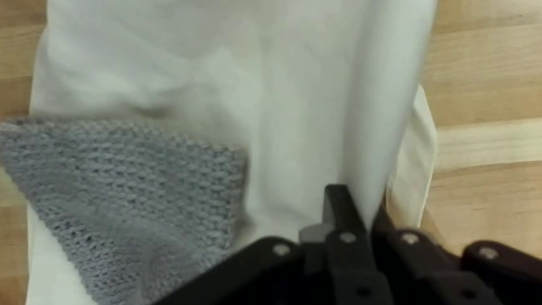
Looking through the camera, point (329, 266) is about 109 millimeters away.
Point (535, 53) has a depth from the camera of 253 millimeters.
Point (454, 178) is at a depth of 281 millimeters.
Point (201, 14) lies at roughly 224 millimeters from the camera.
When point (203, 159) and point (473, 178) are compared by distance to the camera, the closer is point (203, 159).
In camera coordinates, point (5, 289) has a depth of 321 millimeters.
